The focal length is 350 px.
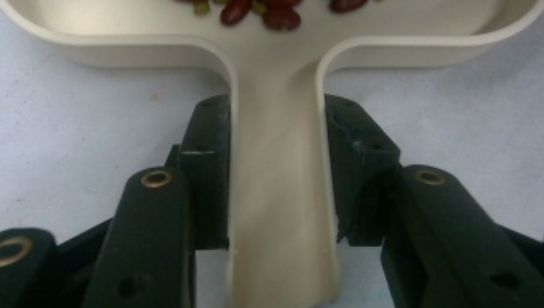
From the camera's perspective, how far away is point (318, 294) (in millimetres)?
92

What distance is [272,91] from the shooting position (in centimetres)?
10.7

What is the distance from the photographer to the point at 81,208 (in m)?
0.108

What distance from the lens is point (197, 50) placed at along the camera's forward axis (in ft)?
0.300

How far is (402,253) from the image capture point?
63mm

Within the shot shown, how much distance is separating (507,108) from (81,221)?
0.145 m

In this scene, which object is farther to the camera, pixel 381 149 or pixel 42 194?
pixel 42 194

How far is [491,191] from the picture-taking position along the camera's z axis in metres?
0.114

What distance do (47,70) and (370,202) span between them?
0.116m

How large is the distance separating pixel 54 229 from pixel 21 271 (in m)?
0.080

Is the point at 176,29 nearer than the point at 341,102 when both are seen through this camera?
No

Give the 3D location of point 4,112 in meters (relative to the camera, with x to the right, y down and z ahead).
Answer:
(-0.092, -0.014, 0.114)

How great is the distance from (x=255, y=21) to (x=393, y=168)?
0.238ft

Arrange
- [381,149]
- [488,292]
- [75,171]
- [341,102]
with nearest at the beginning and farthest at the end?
[488,292]
[381,149]
[341,102]
[75,171]

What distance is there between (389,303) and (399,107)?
62mm

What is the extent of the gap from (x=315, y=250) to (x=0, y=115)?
0.113m

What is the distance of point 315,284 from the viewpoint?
0.303 feet

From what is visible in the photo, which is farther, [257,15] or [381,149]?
[257,15]

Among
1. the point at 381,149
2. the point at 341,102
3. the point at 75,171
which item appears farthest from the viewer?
the point at 75,171

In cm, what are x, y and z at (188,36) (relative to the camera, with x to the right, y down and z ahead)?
(-2.2, -3.0, 8.8)

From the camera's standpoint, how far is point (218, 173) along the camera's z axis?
64mm

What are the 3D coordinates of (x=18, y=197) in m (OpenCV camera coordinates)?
(-0.082, 0.014, 0.108)

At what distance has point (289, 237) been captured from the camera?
95mm
